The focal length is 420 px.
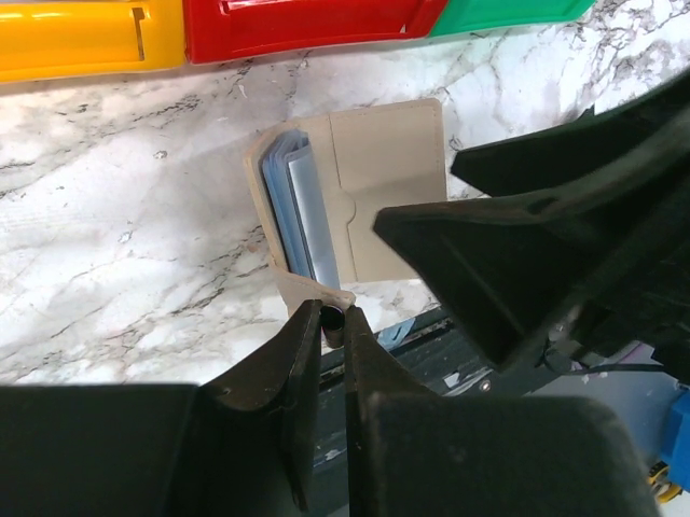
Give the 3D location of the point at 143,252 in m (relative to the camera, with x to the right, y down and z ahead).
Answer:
(-0.103, -0.006, 0.213)

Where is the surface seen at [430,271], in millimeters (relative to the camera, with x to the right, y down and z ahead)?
(33, 3, 170)

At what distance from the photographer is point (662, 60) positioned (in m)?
0.374

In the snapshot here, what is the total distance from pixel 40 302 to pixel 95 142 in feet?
0.262

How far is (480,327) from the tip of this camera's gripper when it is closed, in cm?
5.7

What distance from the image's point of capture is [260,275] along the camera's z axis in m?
0.249

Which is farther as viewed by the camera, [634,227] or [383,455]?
[634,227]

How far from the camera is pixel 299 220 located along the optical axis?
18.0 centimetres

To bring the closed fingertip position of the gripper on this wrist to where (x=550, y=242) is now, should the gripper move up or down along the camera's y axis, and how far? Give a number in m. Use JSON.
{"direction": "up", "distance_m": 0.025}

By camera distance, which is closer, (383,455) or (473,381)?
(383,455)

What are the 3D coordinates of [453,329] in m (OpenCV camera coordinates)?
(0.089, 0.055, 0.356)

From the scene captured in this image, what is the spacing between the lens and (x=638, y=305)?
0.125m

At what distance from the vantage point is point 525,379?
43.2 cm

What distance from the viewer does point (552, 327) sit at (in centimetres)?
13.3

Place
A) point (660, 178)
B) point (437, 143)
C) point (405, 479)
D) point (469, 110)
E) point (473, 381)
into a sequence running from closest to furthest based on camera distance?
1. point (405, 479)
2. point (660, 178)
3. point (437, 143)
4. point (469, 110)
5. point (473, 381)

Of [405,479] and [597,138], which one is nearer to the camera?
[405,479]

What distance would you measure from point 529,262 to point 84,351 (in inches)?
8.42

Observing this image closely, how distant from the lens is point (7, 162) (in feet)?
0.571

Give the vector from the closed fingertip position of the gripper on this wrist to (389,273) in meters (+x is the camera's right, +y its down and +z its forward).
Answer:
(0.032, -0.013, 0.110)

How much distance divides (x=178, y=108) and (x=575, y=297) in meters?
0.186

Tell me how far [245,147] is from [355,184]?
6.1cm

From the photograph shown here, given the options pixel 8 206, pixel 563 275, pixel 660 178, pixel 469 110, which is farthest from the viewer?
pixel 469 110

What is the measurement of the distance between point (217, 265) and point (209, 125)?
0.243ft

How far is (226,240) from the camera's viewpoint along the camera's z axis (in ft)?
0.761

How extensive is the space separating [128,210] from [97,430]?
19.7 cm

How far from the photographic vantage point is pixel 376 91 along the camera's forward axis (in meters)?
0.247

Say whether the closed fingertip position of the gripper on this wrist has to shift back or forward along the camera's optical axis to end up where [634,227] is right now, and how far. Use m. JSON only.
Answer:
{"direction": "back", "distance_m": 0.043}
